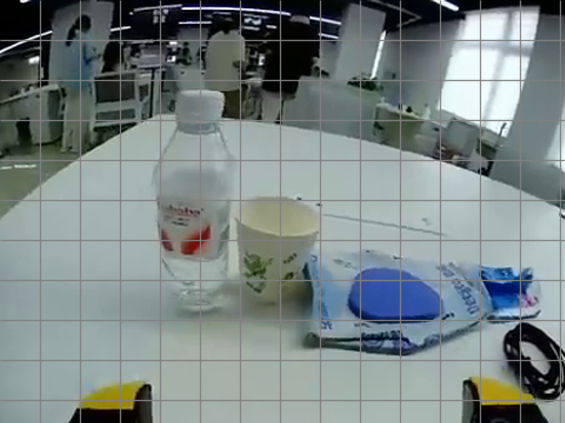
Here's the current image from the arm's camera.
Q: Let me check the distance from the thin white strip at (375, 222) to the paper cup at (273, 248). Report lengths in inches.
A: 10.4 inches
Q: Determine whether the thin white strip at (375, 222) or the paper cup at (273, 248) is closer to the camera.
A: the paper cup
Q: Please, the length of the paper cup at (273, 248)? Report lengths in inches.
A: 3.7 inches
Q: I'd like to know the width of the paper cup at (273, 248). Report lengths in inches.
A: 2.4 inches
